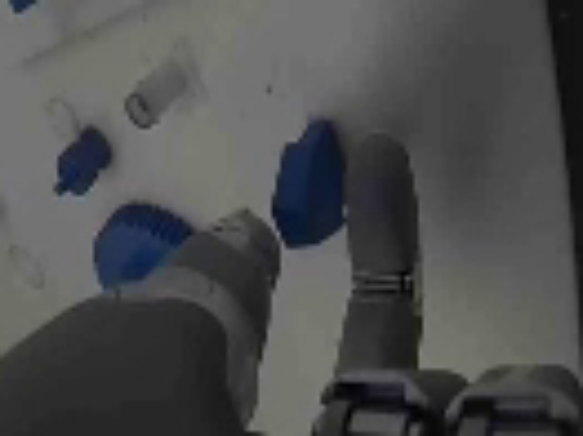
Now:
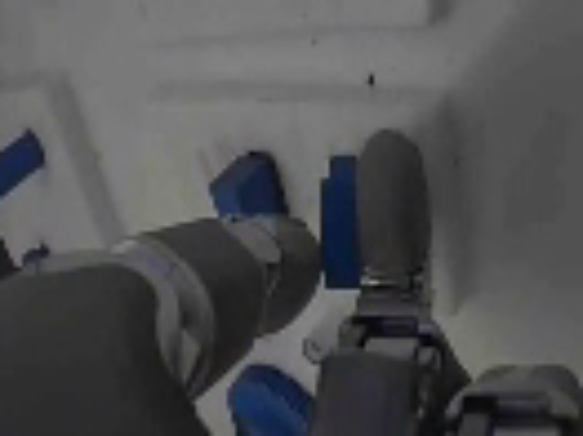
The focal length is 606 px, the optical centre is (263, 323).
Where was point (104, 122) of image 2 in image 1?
out of view
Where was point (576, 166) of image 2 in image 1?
out of view
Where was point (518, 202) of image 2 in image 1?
out of view
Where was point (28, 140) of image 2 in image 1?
out of view
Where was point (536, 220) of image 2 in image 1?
out of view
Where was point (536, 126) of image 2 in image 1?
out of view
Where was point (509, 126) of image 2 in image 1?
out of view
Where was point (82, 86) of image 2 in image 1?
out of view
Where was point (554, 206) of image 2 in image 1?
out of view
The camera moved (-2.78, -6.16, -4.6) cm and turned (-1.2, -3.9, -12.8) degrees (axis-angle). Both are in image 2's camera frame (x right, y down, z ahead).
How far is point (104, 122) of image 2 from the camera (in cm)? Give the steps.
In image 1: out of view, so can't triangulate
Estimated depth ≈ 24.7 cm
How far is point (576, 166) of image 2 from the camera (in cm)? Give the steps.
In image 1: out of view, so can't triangulate
Estimated depth ≈ 12.4 cm
